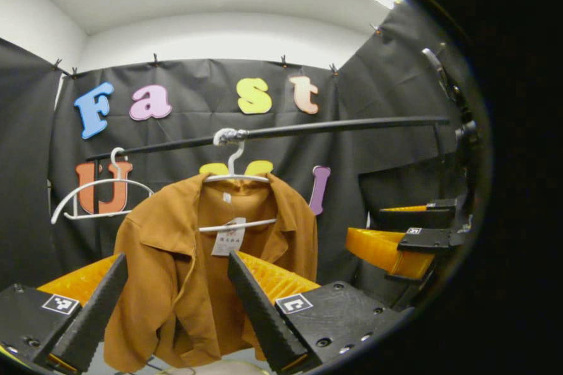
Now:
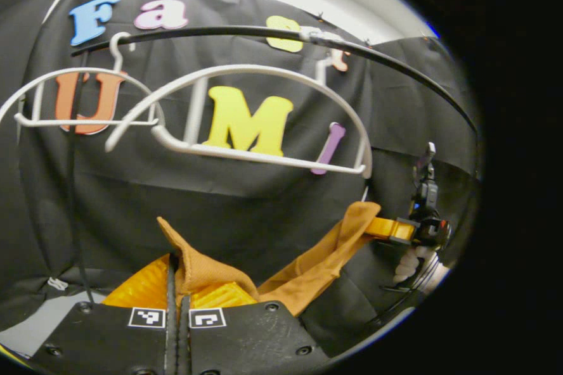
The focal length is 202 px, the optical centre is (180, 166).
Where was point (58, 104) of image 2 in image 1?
[83, 195]
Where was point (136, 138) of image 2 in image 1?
hidden
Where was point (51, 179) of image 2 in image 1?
[82, 250]
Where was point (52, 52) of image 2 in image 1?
[68, 143]
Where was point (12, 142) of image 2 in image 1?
[45, 220]
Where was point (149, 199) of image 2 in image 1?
hidden
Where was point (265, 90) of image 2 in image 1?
[247, 157]
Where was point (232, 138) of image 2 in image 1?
hidden
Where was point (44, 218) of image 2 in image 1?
hidden
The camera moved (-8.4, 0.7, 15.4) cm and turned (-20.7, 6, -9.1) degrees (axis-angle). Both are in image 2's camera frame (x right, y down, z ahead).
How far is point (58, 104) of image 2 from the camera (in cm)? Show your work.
In image 1: (83, 195)
Lens distortion: too large to triangulate
Depth by eye ≈ 64.9 cm
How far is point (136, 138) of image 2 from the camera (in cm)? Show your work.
In image 1: hidden, so can't triangulate
Depth by eye ≈ 68.3 cm
